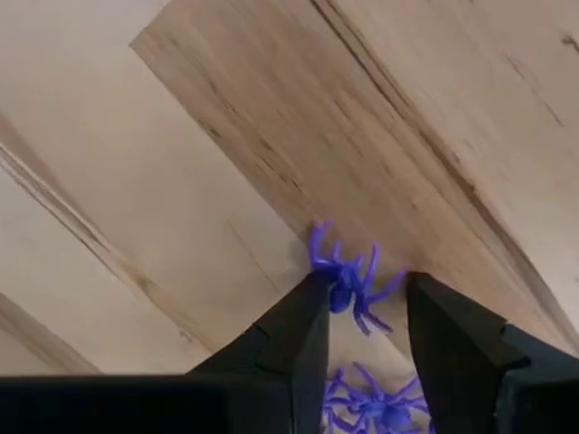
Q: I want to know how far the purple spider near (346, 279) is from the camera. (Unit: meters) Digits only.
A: 0.10
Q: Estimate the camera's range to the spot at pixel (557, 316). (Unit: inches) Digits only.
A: 4
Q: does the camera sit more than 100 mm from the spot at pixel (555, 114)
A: No.
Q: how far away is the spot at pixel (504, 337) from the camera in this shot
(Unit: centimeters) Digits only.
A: 7
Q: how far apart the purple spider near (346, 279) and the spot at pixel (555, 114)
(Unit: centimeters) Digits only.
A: 6
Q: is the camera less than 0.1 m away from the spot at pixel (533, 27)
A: Yes.
